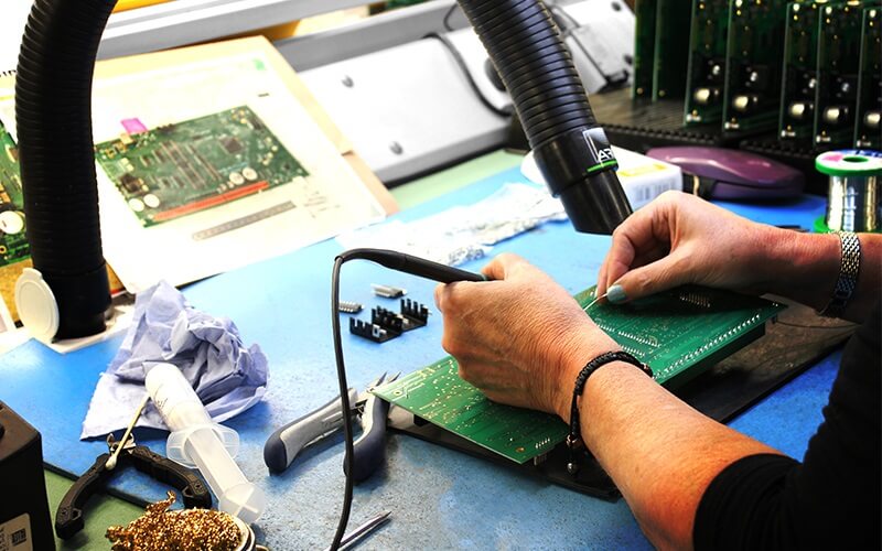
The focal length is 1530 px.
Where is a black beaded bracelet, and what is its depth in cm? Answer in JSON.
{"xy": [581, 387], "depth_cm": 92.4}
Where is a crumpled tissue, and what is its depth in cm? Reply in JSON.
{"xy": [183, 349], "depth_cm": 109.6}
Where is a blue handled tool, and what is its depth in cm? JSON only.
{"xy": [331, 423], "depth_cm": 101.9}
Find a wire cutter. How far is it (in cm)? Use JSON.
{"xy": [141, 464], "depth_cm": 100.2}
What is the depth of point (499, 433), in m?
0.971
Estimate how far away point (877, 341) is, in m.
0.754
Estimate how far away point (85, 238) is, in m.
1.174
